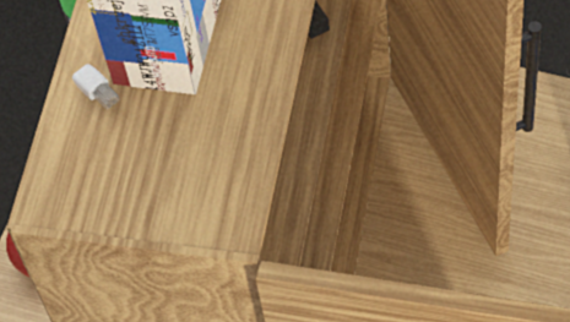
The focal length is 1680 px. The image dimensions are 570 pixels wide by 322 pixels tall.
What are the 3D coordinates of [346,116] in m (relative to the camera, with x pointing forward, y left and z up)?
(1.557, -0.057, 0.041)

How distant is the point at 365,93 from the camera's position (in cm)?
176.6

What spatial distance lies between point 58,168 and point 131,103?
7.0cm

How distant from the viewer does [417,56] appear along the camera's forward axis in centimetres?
163.2

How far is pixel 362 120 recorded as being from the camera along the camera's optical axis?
1750mm

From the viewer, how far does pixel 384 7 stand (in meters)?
1.664

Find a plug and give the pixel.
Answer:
[95, 86]

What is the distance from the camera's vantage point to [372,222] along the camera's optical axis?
1.694 meters

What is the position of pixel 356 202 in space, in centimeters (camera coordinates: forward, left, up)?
(170.1, -7.2, -4.2)

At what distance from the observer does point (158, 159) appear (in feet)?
3.804

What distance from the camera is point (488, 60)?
1406 mm

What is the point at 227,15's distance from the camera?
1.217 metres
